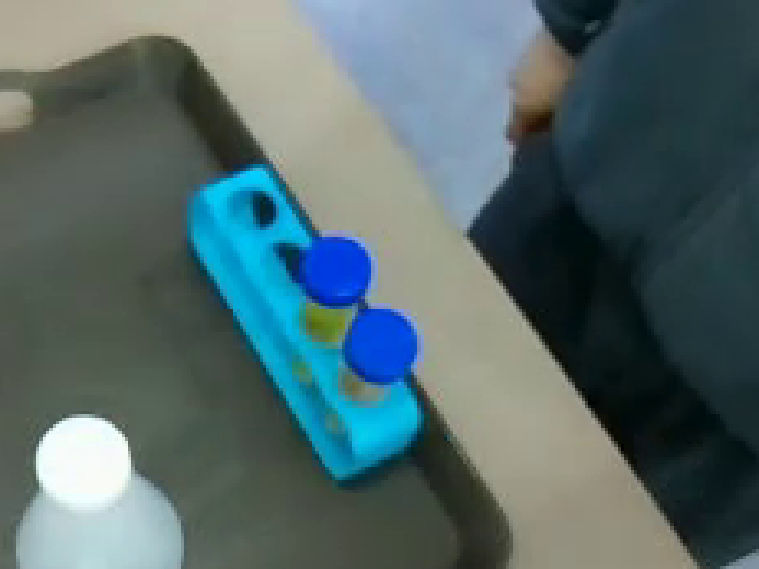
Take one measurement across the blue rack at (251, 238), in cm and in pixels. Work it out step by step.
Actual size ~ 17.3 cm
Edge pixels: (219, 182), (386, 457)
Apparent size = sqrt((386 - 219)**2 + (457 - 182)**2) = 322 px
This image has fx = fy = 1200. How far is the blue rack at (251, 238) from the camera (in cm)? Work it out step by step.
Depth = focal length * actual size / apparent size = 1200 * 17.3 / 322 = 64.5 cm
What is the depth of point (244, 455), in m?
0.637
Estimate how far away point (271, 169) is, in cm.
65.8
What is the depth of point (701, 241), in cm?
61.8
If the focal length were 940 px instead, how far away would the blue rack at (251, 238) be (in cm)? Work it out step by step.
Depth = focal length * actual size / apparent size = 940 * 17.3 / 322 = 50.5 cm
